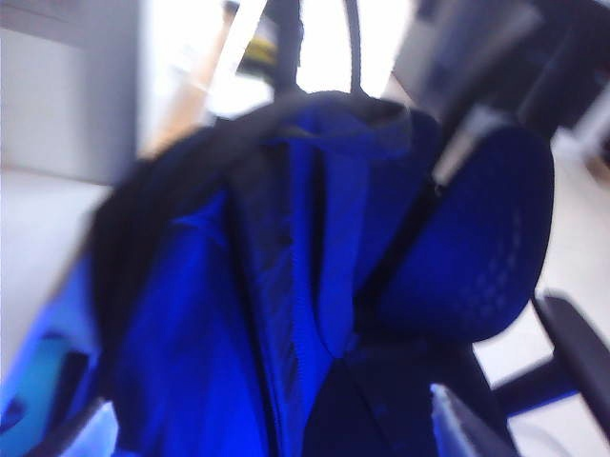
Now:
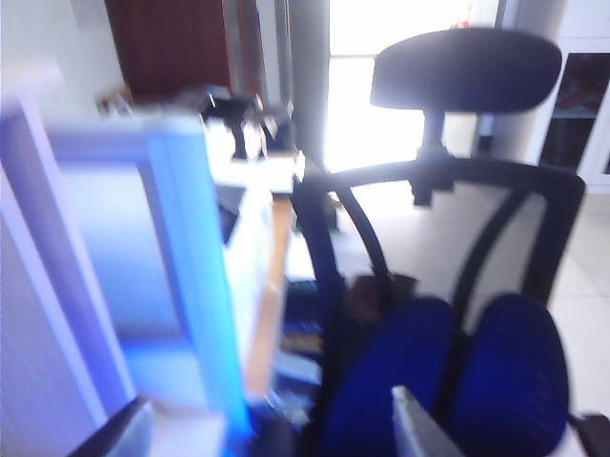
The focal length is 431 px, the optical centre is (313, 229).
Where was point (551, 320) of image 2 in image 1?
[553, 165]
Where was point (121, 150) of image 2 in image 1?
out of view
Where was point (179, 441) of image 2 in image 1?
[19, 193]
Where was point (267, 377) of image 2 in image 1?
hidden
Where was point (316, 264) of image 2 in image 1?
[278, 28]
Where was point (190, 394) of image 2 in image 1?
[48, 122]
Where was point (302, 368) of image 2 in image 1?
hidden
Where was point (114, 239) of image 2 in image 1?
out of view
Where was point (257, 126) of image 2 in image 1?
out of view
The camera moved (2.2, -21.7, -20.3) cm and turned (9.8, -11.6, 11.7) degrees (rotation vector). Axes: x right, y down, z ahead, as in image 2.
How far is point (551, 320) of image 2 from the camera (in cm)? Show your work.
Match in image 1: (553, 165)
Lens distortion: small
With the camera's turn undone = (553, 165) rotated by (-9.8, 11.6, -11.7) degrees = (662, 172)
Parallax in y = 172 - 320 = -148 px
Pixels from centre = 172 - 229 = -57 px
Depth = (focal length * move down - pixels from centre * move ahead) / parallax = (431 * (-21.7) - (-57) * (-20.3)) / (-148) = (-9352.7 - 1157.1) / (-148) = -10509.8 / (-148) = 71.0 cm
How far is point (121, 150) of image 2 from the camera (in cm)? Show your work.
Match in image 1: out of view, so can't triangulate
Depth: about 43.9 cm
